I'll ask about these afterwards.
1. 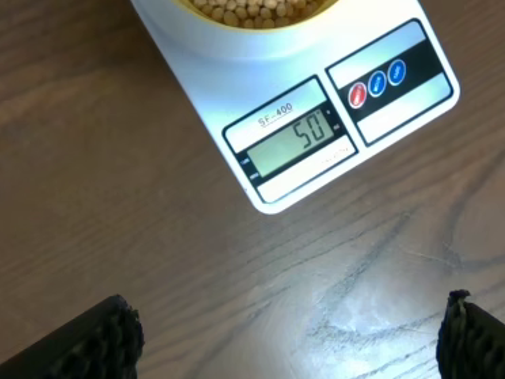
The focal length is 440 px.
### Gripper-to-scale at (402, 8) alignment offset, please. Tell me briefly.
Slide 6.7 cm to the right and 4.3 cm up.

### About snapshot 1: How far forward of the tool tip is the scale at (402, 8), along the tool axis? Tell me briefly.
About 21.7 cm, forward only.

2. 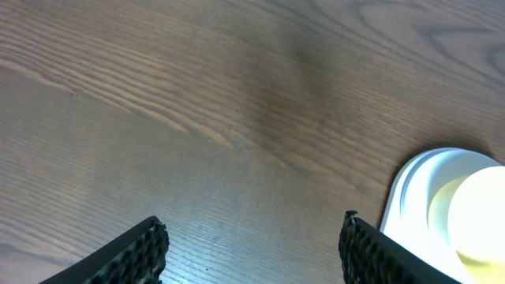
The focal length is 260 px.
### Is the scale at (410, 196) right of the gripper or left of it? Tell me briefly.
That's right.

